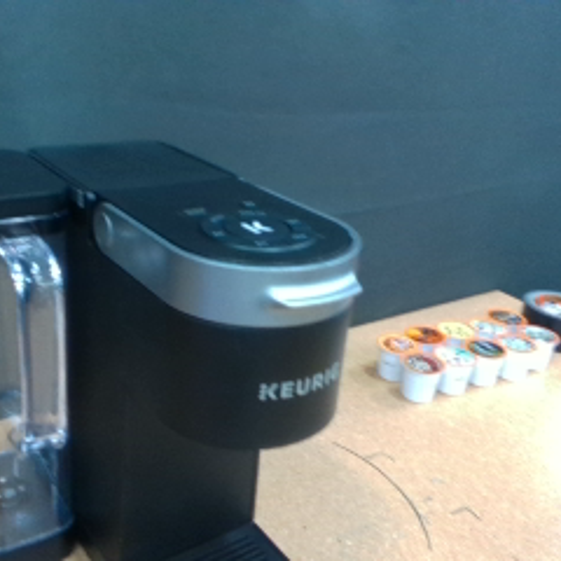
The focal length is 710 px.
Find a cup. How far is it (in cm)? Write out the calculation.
Position in the image: (421, 368)
Edge pixels: (423, 354), (423, 400)
Size in pixels = 400 - 354 = 46 px
True size: about 5.4 cm
Distance = focal length * true size / size in pixels = 710 * 5.4 / 46 = 83.3 cm
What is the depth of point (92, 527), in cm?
55.1
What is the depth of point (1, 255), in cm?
43.6
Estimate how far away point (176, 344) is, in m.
0.390
